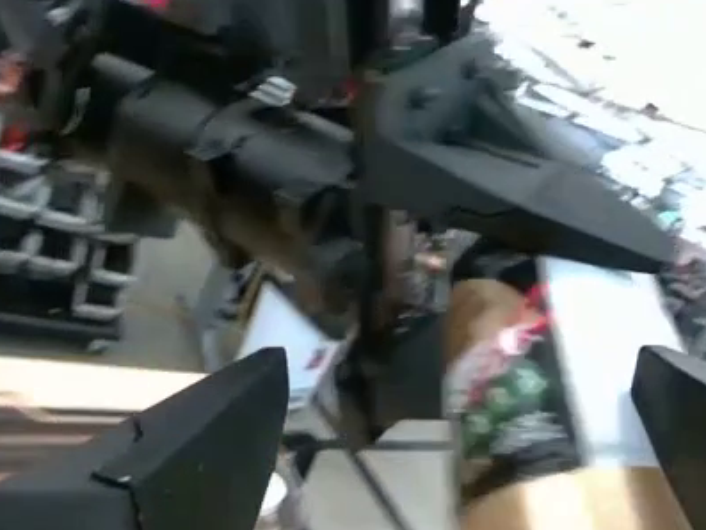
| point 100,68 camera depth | 0.203 m. |
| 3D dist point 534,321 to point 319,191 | 0.076 m. |
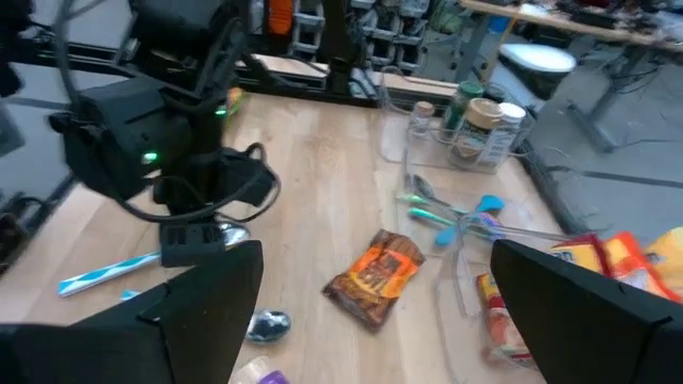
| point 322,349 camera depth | 0.355 m. |
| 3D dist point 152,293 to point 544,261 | 0.090 m. |
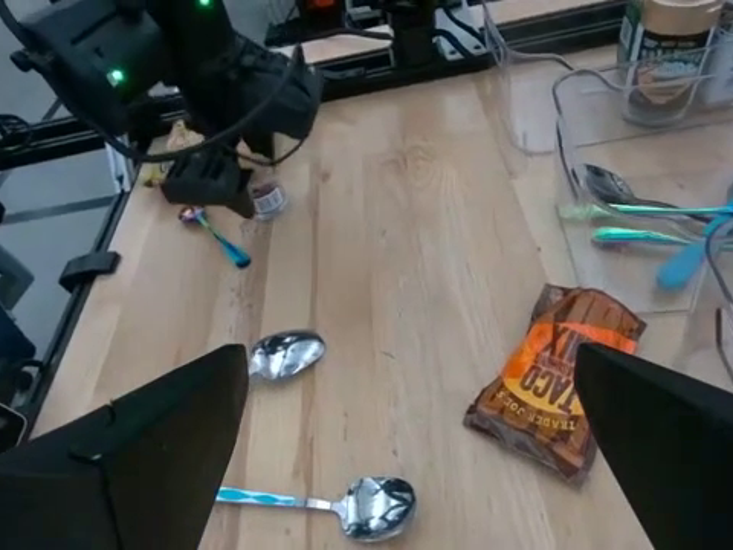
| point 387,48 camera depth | 0.647 m. |
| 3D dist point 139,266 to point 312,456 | 0.280 m. |
